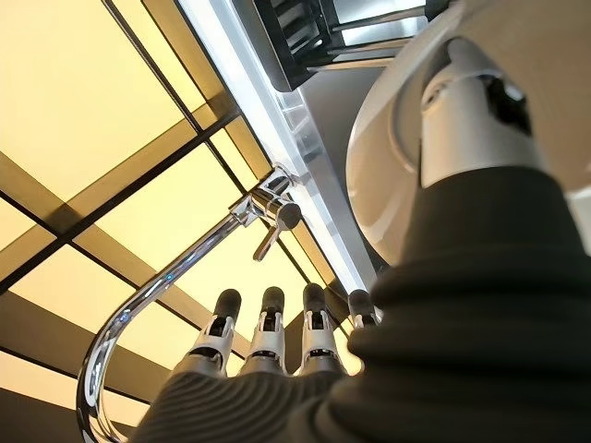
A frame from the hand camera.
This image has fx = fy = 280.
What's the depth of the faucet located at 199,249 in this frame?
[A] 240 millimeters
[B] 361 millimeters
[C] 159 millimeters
B
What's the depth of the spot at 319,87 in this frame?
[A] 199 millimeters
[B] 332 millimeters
B
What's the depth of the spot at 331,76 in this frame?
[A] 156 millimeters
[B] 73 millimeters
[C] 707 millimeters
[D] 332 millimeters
D
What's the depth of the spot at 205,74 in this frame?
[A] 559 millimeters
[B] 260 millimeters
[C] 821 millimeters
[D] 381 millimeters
D
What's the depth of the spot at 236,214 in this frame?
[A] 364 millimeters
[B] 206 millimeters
A
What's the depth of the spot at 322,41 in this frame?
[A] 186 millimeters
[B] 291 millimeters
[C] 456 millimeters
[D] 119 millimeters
B
